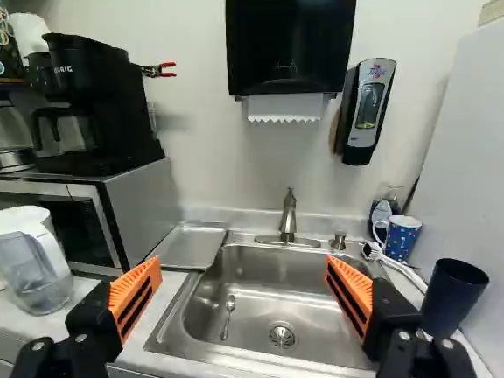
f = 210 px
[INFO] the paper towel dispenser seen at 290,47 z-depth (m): 0.482
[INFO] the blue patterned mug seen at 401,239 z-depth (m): 0.670
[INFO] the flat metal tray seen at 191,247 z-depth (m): 0.792
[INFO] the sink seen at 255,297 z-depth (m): 0.838
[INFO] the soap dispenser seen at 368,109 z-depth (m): 0.612
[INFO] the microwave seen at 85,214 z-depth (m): 0.551
